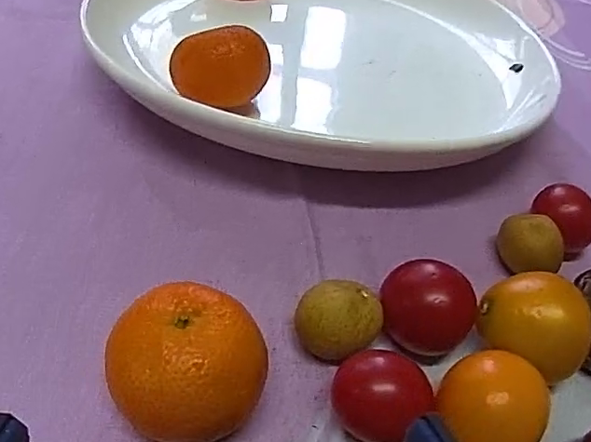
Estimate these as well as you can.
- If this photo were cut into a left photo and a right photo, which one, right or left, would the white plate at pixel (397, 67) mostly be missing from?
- left
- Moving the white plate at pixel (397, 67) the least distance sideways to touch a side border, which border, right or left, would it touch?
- right
